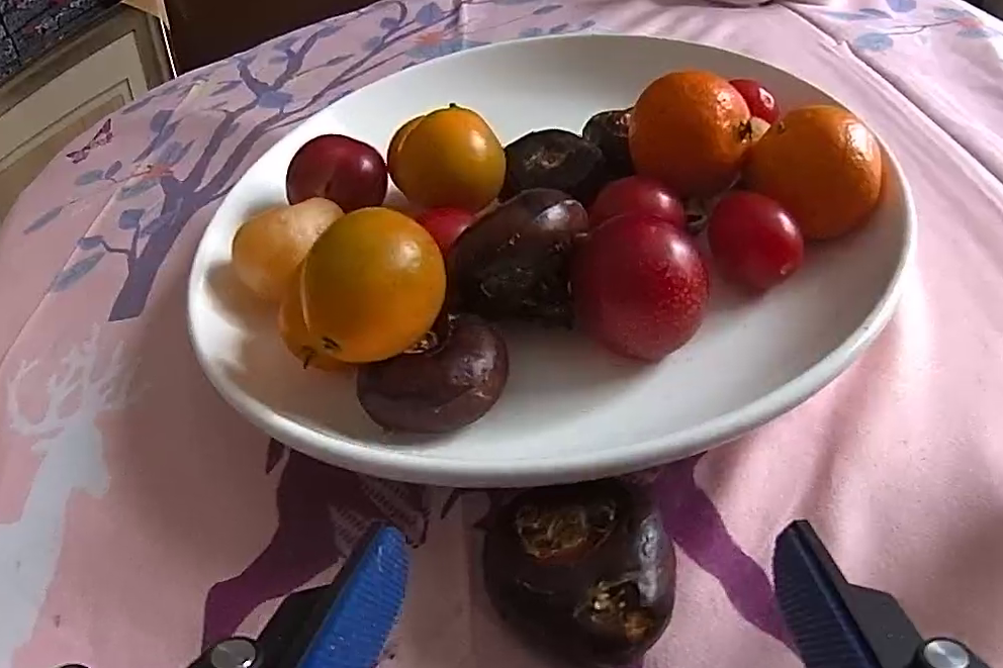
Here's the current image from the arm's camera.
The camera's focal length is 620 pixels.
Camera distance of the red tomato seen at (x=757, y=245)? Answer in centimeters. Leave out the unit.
18
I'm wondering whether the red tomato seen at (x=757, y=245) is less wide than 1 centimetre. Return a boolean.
False
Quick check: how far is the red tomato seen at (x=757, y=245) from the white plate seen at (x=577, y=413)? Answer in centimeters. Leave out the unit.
7
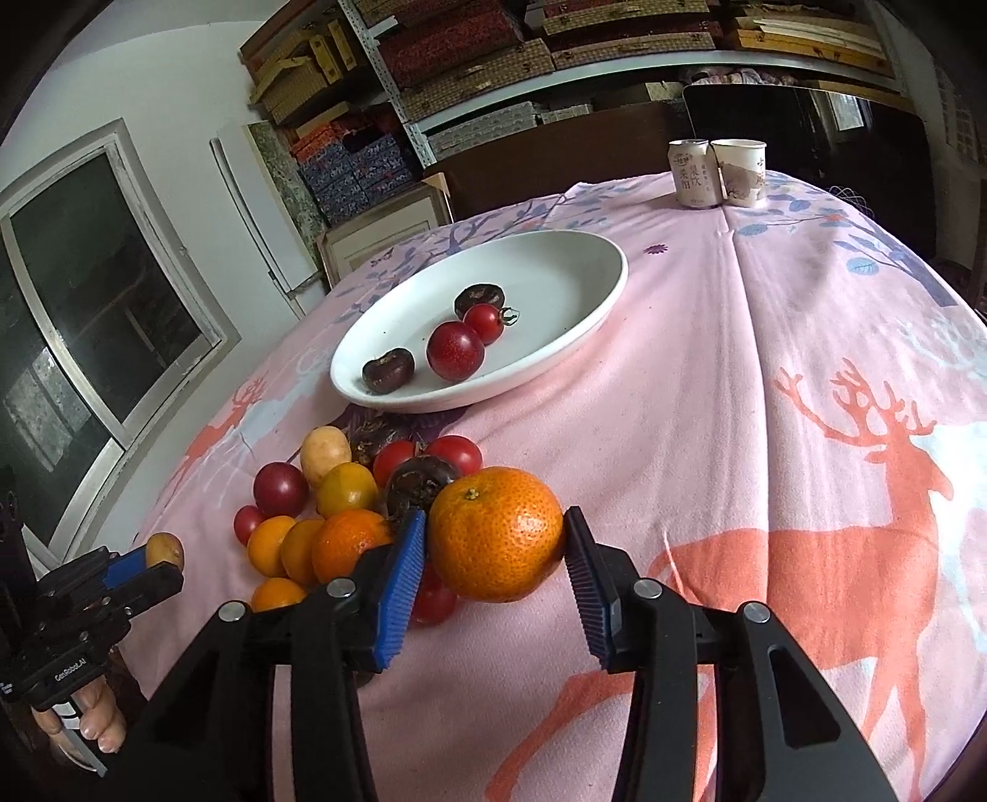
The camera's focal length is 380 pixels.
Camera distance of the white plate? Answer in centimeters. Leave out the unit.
32
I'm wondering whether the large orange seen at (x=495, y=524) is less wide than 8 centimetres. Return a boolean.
True
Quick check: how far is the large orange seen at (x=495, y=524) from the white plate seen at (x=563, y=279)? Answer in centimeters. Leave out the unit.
27
